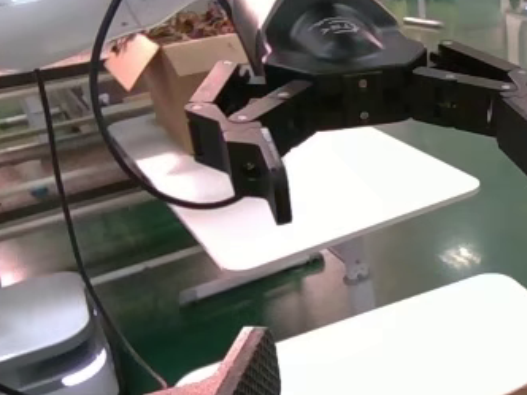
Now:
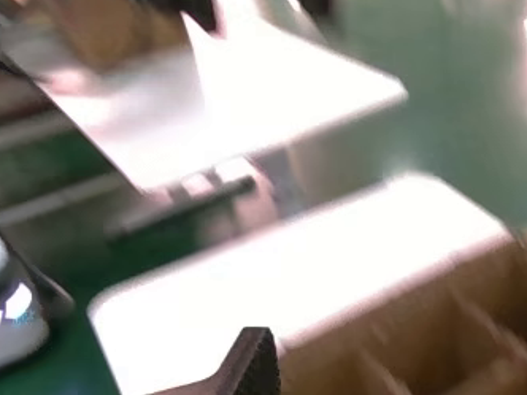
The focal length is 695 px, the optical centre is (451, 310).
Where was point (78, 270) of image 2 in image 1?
[152, 336]
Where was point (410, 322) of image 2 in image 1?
out of view
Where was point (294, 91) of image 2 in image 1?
[371, 178]
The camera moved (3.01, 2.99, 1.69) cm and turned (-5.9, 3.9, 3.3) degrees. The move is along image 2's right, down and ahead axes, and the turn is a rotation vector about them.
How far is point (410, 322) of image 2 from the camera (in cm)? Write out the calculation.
Match in image 1: out of view, so can't triangulate
Depth by eye ≈ 51.8 cm
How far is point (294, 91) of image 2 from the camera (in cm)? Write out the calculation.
Match in image 1: (371, 178)
Lens distortion: small
Corrected for the turn = (371, 178) rotated by (5.9, -3.9, -3.3) degrees = (310, 107)
Shift in x = 310 − 294 = 16 px
Pixels from centre = 310 − 451 = -141 px
Depth = (focal length × move right − pixels from centre × move ahead) ÷ shift = (695 × 3.01 − (-141) × 1.69) ÷ 16 = (2091.95 − (-238.29)) ÷ 16 = 2330.24 ÷ 16 = 145.6 cm
